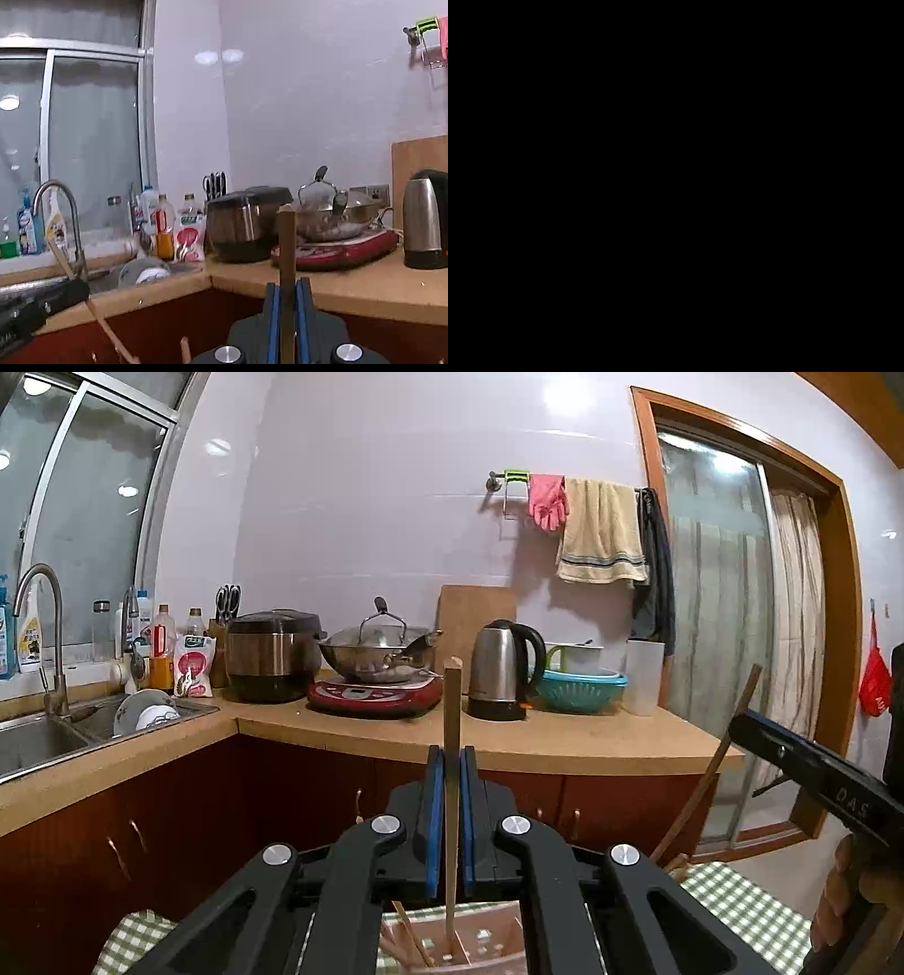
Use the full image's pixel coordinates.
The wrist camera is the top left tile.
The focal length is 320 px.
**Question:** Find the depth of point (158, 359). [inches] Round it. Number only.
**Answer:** 31

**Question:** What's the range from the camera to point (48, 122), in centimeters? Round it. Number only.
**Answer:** 141

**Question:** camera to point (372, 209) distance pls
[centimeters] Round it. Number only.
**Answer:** 82

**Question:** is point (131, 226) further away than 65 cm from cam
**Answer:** yes

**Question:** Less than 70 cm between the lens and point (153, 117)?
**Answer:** no

